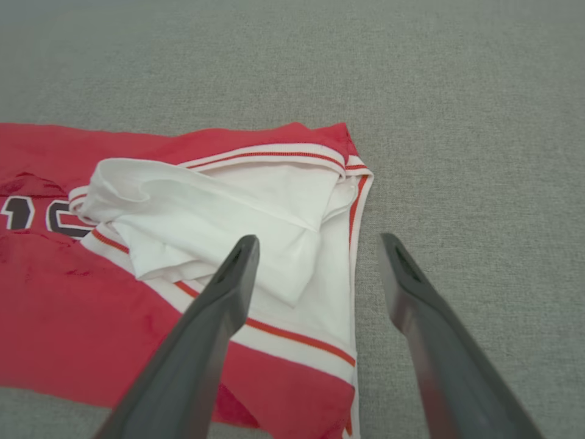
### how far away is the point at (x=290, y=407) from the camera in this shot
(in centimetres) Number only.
13.5

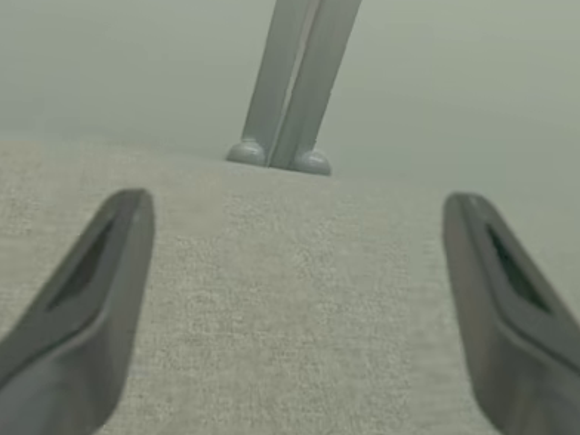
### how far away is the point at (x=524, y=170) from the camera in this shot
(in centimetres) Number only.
80.5

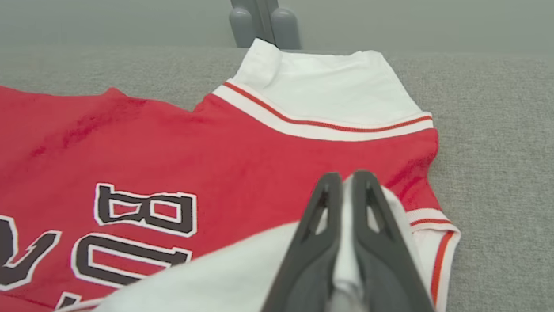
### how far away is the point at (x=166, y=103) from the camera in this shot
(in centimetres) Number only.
29.1

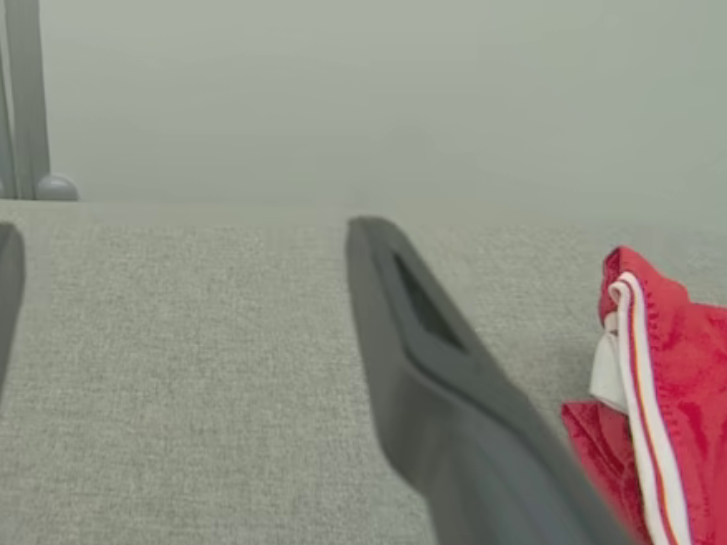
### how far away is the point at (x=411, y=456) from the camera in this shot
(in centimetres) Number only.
9.1

